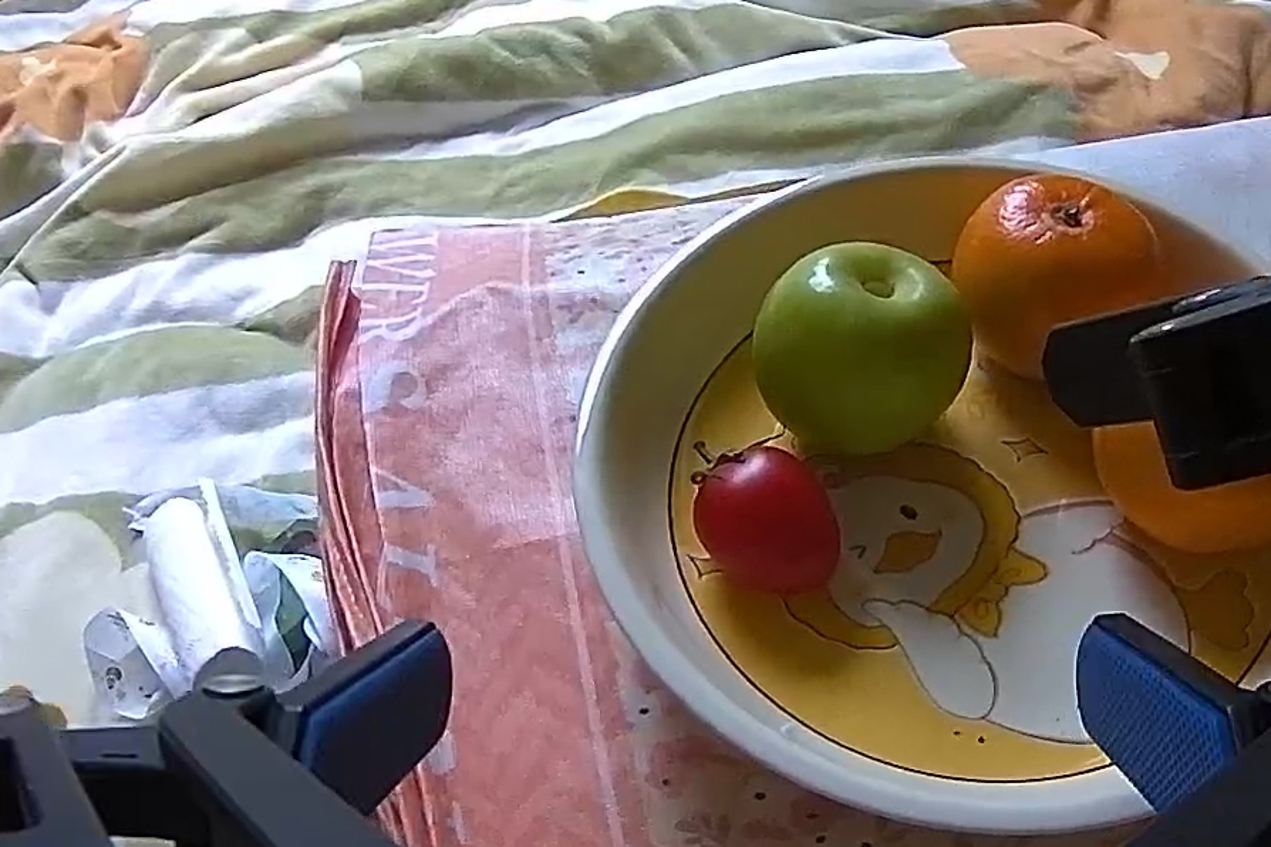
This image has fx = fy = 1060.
Any idea how wide the green apple @ 862,333 is? Measure in millimetres. Leave out the unit.
Answer: 52
Find the distance between the green apple @ 862,333 and the camera. Measure in millimetres. Leave out the unit.
Answer: 241
i need the depth for the cream plate
Measure in millimetres. Leave out the unit.
Answer: 229
